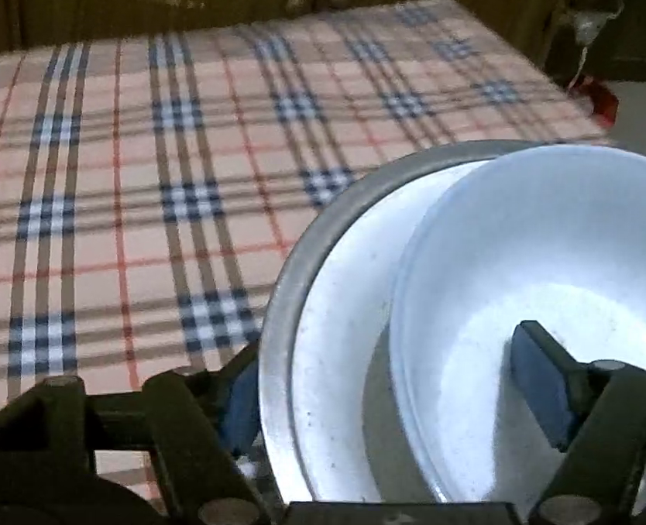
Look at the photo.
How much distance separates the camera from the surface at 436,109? 494 millimetres.
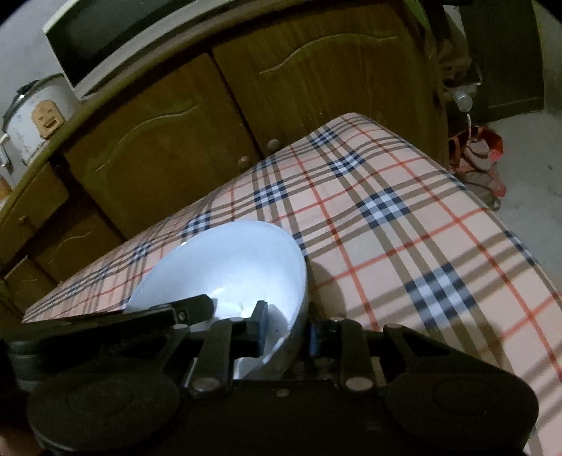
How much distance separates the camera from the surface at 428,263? 171 millimetres.
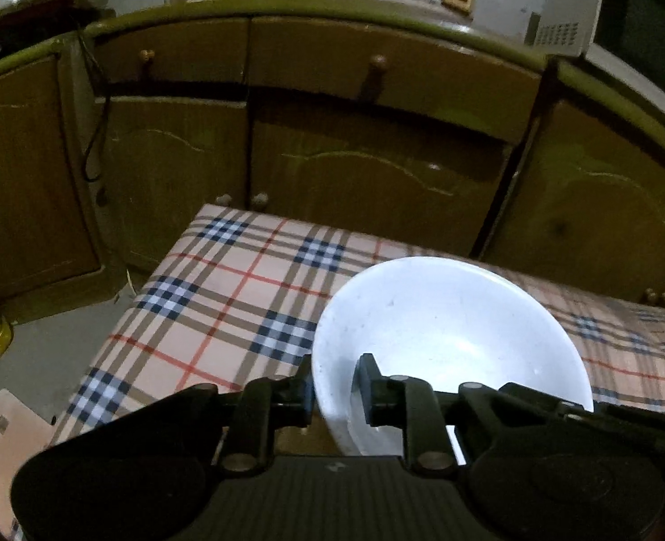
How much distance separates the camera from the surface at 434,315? 200 millimetres.
